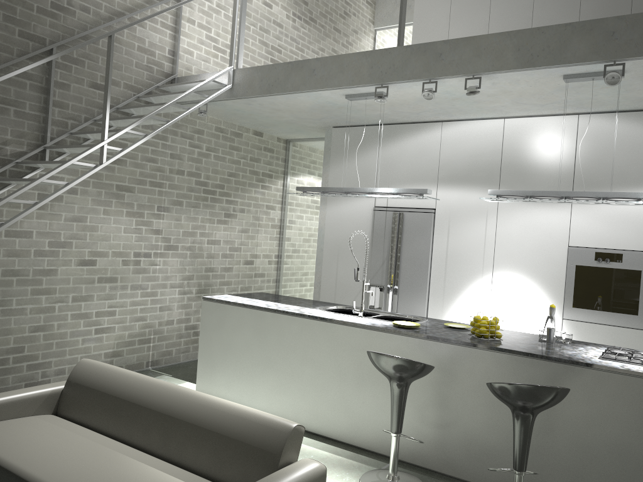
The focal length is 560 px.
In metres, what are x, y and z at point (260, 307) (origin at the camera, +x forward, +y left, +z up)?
(4.96, 0.54, -0.59)

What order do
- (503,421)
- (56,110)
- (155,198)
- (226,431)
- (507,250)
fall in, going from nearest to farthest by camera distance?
(226,431) < (503,421) < (56,110) < (507,250) < (155,198)

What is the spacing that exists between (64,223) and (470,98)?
157 inches

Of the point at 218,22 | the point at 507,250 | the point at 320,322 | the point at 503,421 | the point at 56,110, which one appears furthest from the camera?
the point at 218,22

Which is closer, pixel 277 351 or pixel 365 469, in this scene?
pixel 365 469

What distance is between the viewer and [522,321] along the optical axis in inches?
218

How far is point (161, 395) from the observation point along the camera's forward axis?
320cm

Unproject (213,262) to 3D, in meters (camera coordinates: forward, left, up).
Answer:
(7.00, 1.36, -0.26)

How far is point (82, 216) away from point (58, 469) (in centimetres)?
325

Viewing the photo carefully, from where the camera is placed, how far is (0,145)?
4.78m

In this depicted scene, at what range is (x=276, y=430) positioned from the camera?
276 cm

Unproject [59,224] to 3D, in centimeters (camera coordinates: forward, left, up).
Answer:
(527, 248, 15)

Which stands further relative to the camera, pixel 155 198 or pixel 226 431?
pixel 155 198

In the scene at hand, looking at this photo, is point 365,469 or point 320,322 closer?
point 365,469

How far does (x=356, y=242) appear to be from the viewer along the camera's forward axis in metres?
6.62

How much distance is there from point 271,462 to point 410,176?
4196 mm

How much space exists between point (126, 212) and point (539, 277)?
427cm

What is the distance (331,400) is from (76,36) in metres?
4.05

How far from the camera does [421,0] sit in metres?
8.57

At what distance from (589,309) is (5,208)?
5.35m

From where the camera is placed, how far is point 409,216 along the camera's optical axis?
6210 millimetres

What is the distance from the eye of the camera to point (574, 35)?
396 centimetres

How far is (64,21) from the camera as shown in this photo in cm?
518
